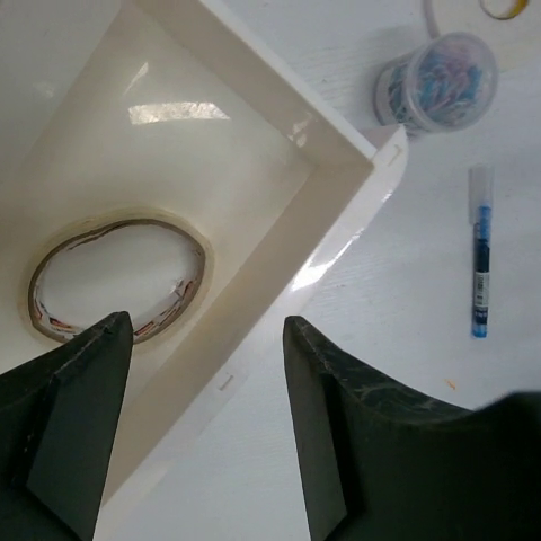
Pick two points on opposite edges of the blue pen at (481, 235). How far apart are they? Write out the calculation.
Actual span ≈ 14.2 cm
Edges: (481, 166), (481, 337)
Span in the image = 337 - 166 = 171 px
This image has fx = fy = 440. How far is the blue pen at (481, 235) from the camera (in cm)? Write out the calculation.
Distance = focal length × actual span / span in the image = 440 × 14.2 / 171 = 36.5 cm
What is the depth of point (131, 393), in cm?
26.9
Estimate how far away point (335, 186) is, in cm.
21.2
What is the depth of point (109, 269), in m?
0.24
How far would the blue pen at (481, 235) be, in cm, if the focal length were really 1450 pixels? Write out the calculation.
Distance = focal length × actual span / span in the image = 1450 × 14.2 / 171 = 120.4 cm
